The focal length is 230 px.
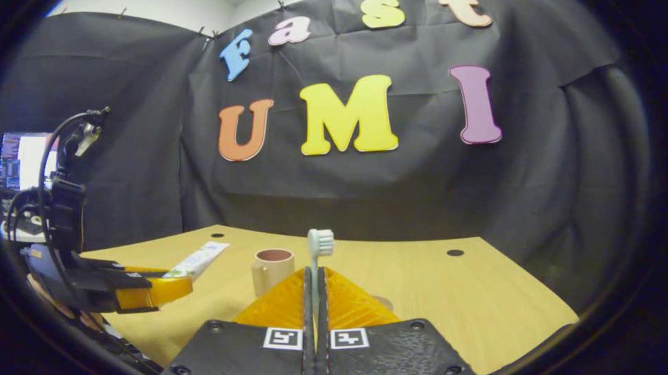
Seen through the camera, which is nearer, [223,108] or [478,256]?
[478,256]

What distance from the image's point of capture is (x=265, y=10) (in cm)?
95.8

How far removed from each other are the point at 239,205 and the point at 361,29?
41.37 inches

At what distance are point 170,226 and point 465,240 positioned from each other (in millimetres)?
1394

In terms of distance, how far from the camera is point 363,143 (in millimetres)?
739

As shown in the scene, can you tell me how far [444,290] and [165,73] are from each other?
170.4cm

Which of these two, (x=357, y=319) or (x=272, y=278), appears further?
(x=272, y=278)

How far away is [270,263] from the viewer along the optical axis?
34.2 centimetres

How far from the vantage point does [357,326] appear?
0.079 meters

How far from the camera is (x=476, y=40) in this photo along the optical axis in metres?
0.513

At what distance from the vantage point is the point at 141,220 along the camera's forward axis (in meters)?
0.844

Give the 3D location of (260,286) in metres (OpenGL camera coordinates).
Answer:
(-0.118, -0.191, -0.325)

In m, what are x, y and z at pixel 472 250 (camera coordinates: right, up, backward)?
(0.402, -0.214, -0.531)

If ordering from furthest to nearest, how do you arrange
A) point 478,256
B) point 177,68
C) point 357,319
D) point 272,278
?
point 177,68 > point 478,256 > point 272,278 > point 357,319

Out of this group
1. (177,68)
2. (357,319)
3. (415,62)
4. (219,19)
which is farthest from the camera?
(219,19)

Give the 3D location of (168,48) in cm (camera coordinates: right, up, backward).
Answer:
(-106.9, 100.4, -85.7)

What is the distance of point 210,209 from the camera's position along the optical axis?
102.2 centimetres

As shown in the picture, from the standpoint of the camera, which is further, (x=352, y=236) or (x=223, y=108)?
(x=223, y=108)

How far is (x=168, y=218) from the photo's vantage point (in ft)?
3.235

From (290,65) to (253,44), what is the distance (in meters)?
0.379

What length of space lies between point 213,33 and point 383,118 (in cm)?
150.2

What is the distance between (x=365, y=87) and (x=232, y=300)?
2.674 feet

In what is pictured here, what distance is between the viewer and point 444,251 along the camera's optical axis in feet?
1.845
